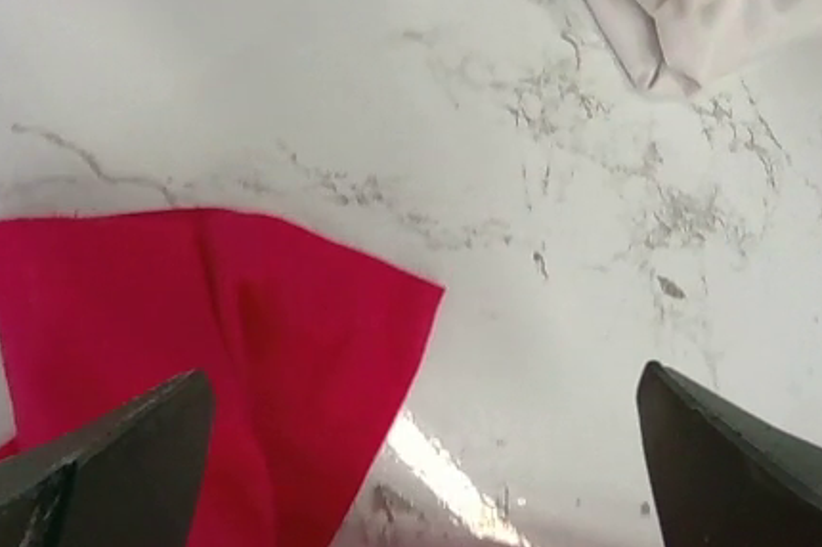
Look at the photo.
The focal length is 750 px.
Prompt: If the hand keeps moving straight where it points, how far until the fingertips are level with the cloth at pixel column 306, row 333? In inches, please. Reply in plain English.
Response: The cloth at pixel column 306, row 333 lies ahead of the gripper tips, along the gripper axis, by 2.1 inches.

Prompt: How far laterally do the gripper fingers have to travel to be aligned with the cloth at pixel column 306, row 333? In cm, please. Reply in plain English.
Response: Centering the tool tip on the cloth at pixel column 306, row 333 calls for a sideways translation of 3.5 centimetres left.

